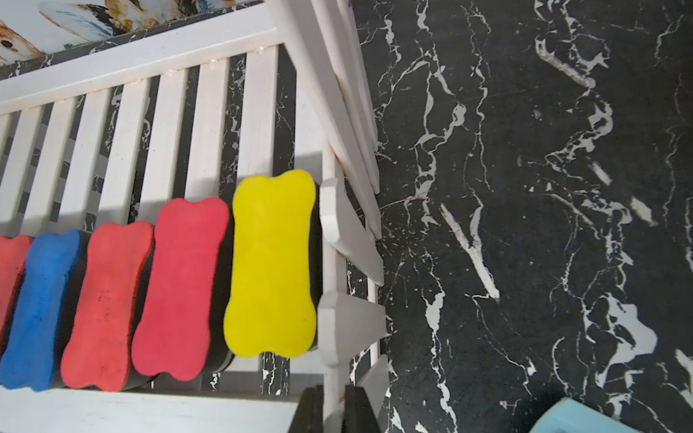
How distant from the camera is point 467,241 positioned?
0.834 feet

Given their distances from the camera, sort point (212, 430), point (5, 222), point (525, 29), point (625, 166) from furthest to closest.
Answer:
1. point (525, 29)
2. point (625, 166)
3. point (5, 222)
4. point (212, 430)

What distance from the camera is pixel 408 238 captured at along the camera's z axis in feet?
0.871

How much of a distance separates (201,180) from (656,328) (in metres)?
0.302

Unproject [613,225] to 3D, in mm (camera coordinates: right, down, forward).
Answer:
(194, 7, 234)

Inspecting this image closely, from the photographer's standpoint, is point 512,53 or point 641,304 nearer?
point 641,304

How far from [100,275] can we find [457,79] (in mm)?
304

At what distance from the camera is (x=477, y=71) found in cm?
29.3

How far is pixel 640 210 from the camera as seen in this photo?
0.233 meters

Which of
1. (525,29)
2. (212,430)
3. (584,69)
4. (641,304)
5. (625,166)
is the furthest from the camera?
(525,29)

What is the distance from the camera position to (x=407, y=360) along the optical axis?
240 mm

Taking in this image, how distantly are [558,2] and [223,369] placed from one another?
381 millimetres

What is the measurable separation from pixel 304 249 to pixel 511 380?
18.9cm

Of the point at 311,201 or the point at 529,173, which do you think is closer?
the point at 311,201

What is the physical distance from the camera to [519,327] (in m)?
0.229

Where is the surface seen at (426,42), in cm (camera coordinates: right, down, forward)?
(7.8, -16.0, 31.5)

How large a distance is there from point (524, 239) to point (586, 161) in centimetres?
7.5

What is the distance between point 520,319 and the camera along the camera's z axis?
0.231 m

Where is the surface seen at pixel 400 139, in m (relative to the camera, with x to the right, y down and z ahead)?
(0.049, -0.067, 0.293)

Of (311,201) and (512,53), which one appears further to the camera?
(512,53)

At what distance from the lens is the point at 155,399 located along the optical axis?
0.434 feet

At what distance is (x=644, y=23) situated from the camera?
0.270 meters

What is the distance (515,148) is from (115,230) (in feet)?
0.938
